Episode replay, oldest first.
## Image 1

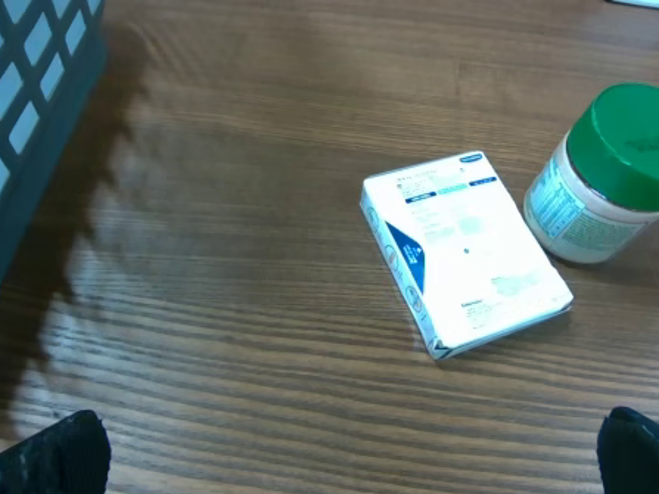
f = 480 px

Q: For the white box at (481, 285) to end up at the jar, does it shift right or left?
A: right
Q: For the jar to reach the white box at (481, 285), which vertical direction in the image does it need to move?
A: down
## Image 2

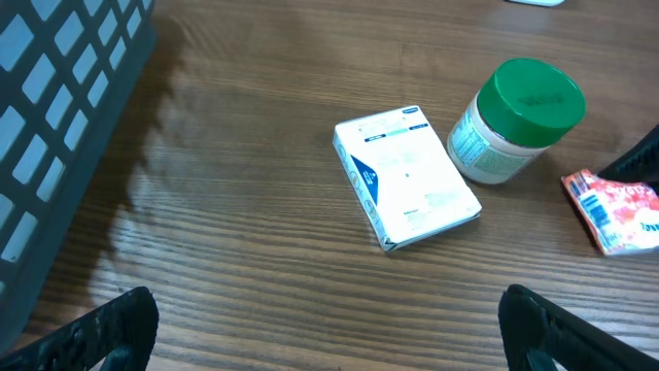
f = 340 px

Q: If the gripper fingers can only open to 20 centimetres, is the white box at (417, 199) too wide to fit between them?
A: No
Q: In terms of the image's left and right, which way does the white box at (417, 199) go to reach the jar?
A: right
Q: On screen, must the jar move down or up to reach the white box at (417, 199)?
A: down
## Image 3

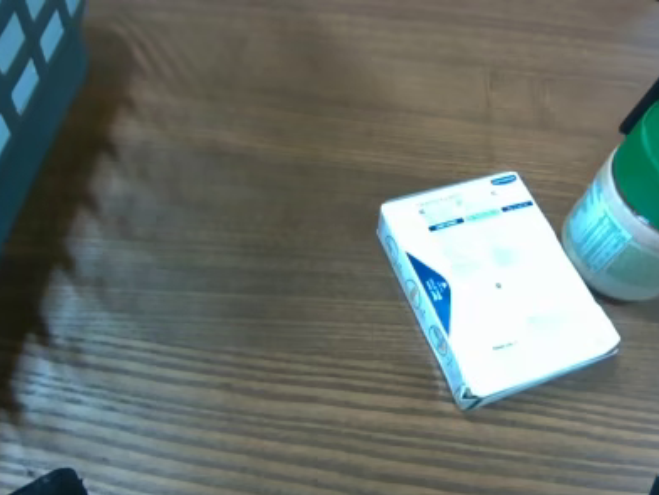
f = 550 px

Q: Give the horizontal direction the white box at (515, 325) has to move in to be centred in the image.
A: left
